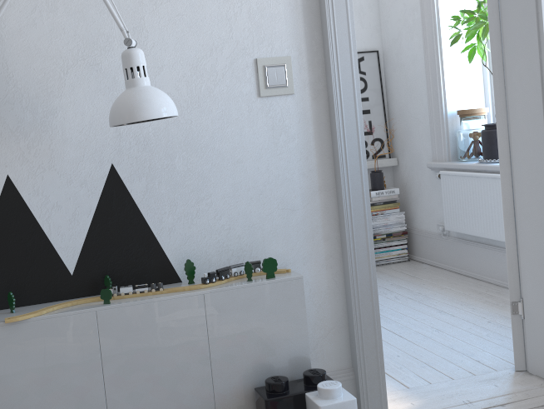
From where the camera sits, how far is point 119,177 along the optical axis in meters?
2.34

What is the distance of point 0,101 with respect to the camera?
2207mm

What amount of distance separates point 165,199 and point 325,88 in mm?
670

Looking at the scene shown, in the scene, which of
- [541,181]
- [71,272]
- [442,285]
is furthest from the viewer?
[442,285]

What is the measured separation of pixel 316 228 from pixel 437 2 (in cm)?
287

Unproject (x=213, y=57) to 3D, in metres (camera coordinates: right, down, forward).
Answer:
(-0.19, -0.48, 2.40)

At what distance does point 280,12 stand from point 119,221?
88cm

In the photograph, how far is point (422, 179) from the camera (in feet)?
17.6

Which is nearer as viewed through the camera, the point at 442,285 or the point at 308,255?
the point at 308,255

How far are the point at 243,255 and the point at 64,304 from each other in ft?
2.00

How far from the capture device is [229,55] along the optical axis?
242 centimetres

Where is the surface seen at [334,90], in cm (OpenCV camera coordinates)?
(21, -39, 249)

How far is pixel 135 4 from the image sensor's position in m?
2.31

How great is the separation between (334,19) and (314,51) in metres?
0.13

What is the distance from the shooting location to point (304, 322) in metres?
2.38

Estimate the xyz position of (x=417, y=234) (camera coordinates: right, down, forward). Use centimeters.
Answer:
(107, 22, 548)

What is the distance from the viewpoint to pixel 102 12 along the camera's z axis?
2.28 metres

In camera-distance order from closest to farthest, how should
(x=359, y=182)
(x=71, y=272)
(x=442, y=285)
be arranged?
(x=71, y=272) → (x=359, y=182) → (x=442, y=285)

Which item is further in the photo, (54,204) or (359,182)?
(359,182)

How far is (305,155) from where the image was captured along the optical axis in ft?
8.29

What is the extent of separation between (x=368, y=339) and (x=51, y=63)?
4.61ft

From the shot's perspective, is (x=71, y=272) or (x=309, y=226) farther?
(x=309, y=226)

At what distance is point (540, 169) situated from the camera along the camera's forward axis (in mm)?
2844
